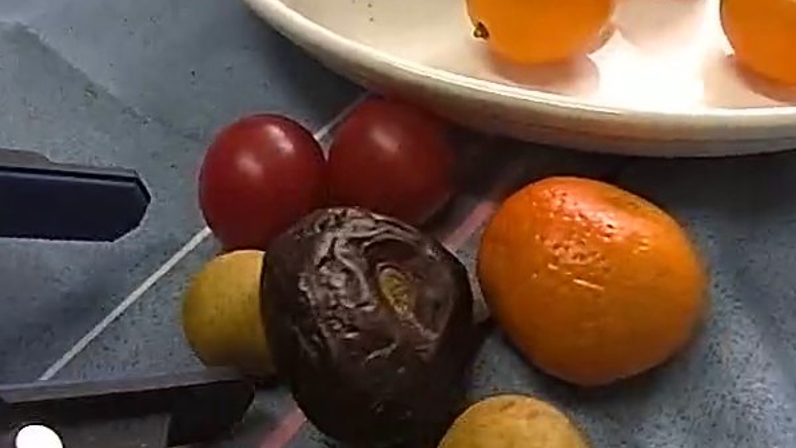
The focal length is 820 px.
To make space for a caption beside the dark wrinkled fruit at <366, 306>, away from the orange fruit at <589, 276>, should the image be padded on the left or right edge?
left

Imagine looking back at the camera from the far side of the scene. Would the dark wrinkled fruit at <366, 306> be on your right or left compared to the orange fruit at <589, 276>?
right

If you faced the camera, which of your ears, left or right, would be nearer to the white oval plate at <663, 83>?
left

